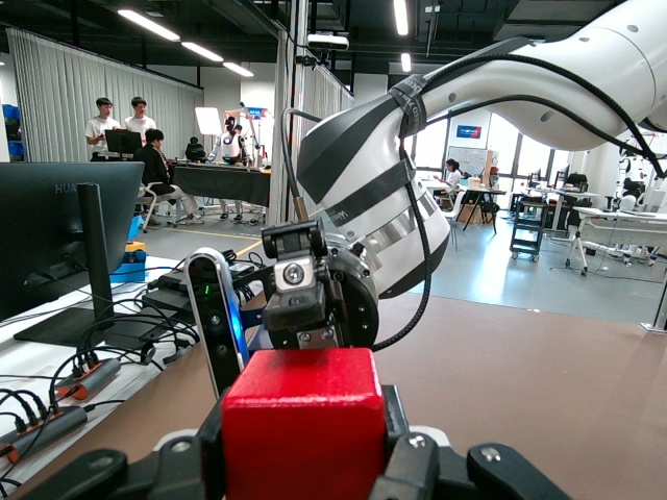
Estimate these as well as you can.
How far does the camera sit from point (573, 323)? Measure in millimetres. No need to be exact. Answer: about 1252 mm
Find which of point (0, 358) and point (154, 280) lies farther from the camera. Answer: point (154, 280)
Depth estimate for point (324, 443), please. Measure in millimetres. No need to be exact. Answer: about 113 mm
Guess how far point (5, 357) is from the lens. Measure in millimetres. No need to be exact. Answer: about 806 mm
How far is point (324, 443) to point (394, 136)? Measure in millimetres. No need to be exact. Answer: about 336 mm
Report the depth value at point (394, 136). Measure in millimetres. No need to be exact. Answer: about 397 mm
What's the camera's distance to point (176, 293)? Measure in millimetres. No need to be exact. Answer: about 1128 mm
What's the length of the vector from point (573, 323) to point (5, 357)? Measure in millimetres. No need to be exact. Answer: about 1475 mm
